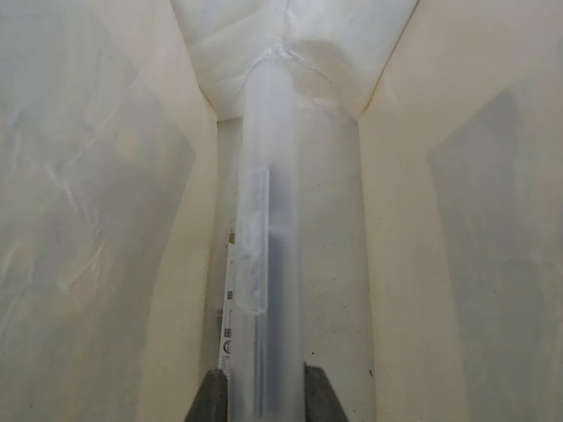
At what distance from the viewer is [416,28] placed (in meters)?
0.174

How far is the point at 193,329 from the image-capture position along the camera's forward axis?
225 millimetres

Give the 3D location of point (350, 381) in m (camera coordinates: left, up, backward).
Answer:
(-0.041, -0.096, -0.218)

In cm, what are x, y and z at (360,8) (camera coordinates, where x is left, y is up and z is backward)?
(-4.0, 9.9, -17.8)

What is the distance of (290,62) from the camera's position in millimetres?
228

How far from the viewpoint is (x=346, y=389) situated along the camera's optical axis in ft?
0.714

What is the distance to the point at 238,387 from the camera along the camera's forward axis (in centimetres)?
7.9

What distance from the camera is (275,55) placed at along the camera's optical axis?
223 mm

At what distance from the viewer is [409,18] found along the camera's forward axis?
0.573 feet

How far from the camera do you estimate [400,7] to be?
170 mm

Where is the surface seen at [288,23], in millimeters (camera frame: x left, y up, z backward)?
(-3, 103, -199)

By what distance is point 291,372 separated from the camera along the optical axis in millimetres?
79
